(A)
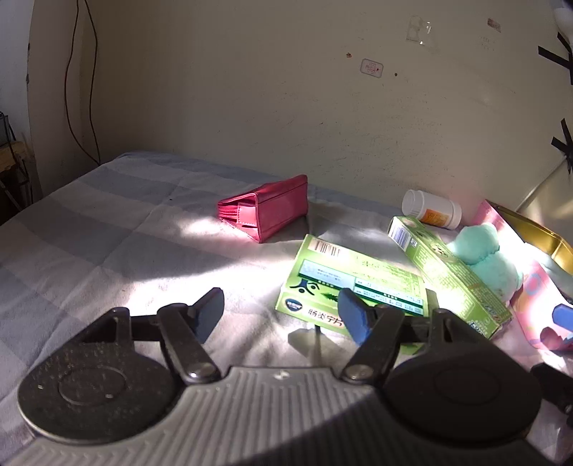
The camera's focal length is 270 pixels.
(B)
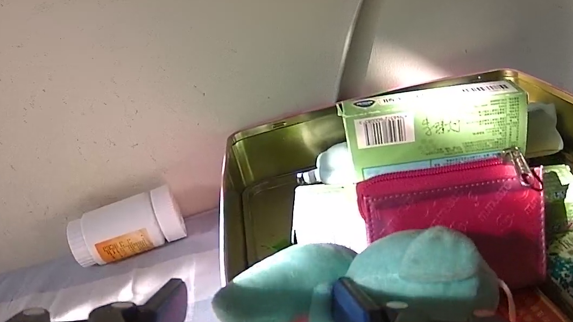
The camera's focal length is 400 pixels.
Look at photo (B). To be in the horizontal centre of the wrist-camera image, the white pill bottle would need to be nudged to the right.
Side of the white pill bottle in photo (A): right.
